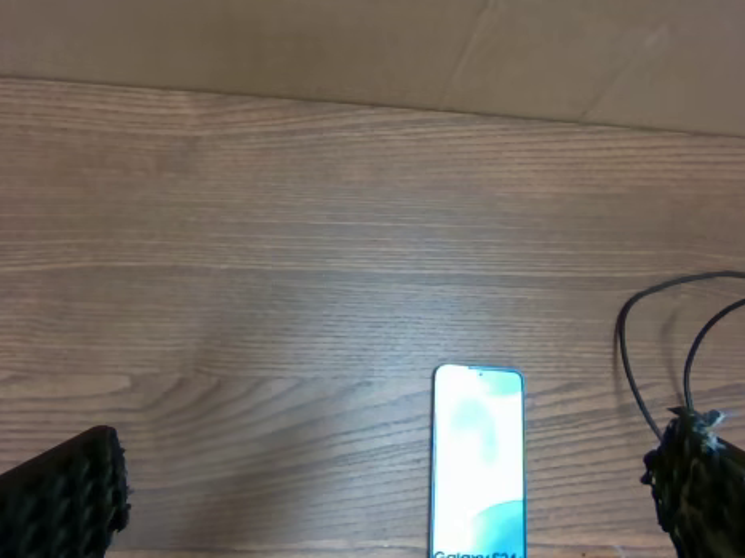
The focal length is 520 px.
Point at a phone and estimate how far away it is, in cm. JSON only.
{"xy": [478, 485], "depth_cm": 40.7}
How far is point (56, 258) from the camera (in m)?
0.41
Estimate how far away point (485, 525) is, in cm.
40.0
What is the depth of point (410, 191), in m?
0.47
